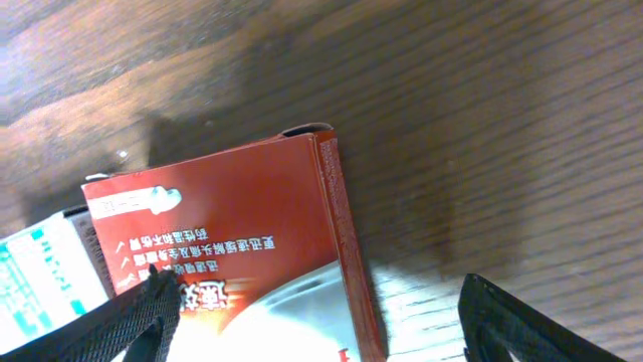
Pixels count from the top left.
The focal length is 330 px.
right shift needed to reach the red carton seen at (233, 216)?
no
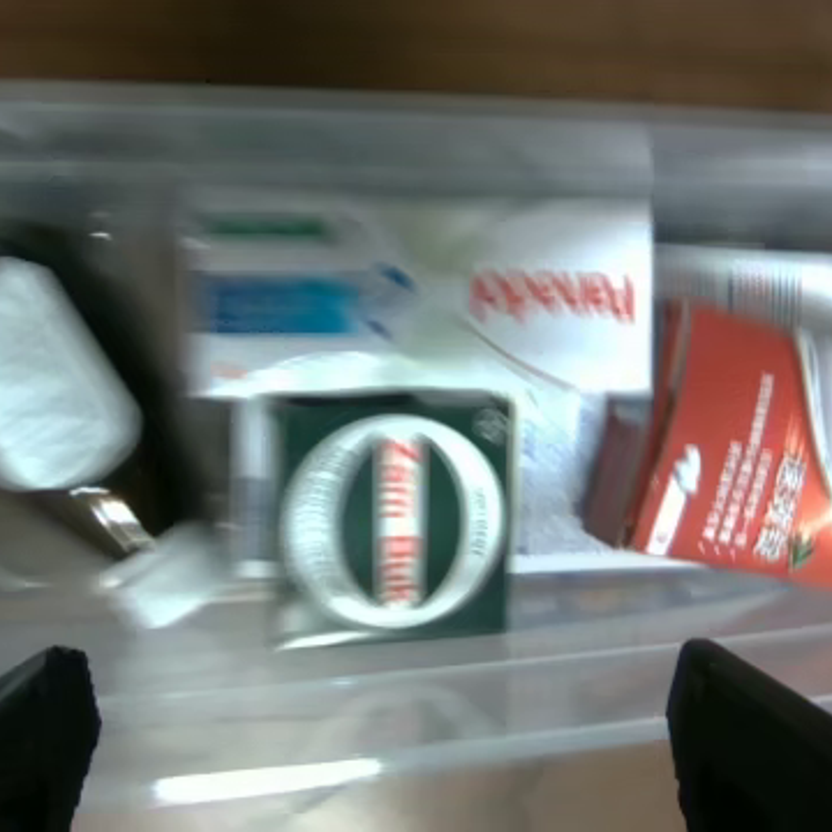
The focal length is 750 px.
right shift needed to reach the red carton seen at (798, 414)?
yes
